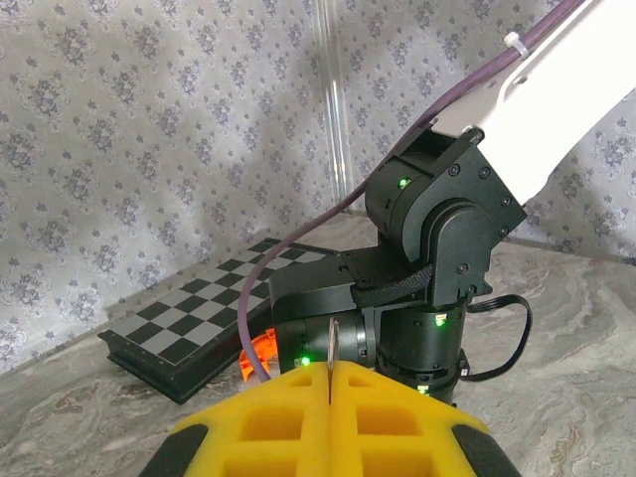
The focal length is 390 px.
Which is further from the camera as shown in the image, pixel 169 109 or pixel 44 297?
pixel 169 109

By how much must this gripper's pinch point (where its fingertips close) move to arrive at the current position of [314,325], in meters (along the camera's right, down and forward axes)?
(-0.006, 0.014, 0.132)

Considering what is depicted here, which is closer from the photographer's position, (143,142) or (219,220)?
(143,142)

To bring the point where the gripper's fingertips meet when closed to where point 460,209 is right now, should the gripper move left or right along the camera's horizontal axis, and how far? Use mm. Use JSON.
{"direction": "right", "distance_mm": 66}

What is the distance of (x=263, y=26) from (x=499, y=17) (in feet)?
1.50

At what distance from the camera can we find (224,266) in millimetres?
699

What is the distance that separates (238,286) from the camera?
62.5 centimetres

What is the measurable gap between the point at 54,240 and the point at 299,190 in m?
0.53

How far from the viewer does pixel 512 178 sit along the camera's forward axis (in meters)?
0.21

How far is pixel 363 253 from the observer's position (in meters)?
0.26

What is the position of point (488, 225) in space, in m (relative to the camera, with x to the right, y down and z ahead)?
(0.084, -0.007, 0.196)

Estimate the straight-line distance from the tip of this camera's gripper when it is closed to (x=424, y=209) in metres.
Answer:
0.13

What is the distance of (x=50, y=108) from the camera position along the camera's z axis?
566mm

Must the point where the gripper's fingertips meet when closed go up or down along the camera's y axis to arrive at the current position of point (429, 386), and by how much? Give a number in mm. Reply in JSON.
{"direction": "down", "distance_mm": 59}

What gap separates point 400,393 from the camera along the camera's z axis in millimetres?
74

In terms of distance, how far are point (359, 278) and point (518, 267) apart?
1.709ft

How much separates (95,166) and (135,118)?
0.10 meters

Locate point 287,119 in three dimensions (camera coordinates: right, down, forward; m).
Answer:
(-0.081, -0.276, 0.899)

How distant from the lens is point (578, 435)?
36.2 cm

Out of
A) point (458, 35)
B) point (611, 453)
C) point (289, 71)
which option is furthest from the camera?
point (289, 71)

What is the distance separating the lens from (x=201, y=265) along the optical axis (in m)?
0.80

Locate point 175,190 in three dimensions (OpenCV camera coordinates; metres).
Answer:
(-0.277, -0.092, 0.729)

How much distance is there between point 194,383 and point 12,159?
408 millimetres

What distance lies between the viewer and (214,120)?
763 millimetres

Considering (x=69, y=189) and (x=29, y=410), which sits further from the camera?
(x=69, y=189)

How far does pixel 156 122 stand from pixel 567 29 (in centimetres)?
64.6

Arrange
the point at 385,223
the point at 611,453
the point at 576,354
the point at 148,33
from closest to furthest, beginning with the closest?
the point at 385,223, the point at 611,453, the point at 576,354, the point at 148,33
